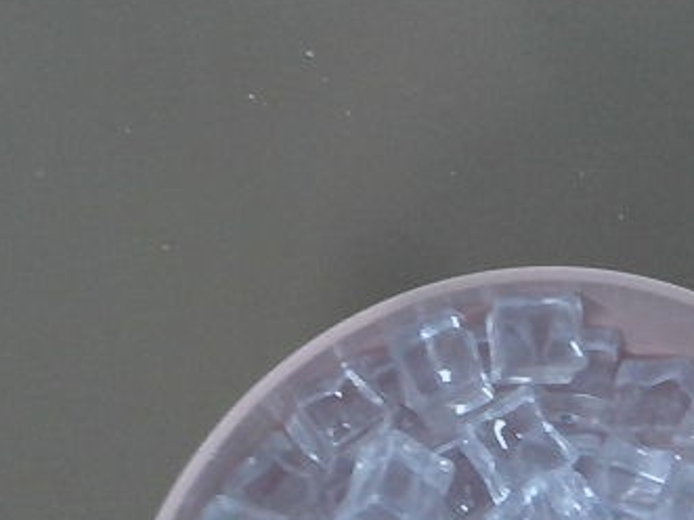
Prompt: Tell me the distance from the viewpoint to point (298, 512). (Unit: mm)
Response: about 250mm

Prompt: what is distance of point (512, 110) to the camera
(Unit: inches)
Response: about 13.1in

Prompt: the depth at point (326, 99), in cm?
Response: about 33.2cm

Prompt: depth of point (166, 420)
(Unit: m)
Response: about 0.321m

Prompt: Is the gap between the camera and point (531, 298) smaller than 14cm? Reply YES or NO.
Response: NO

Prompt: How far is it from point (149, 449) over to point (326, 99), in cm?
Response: about 12.9cm

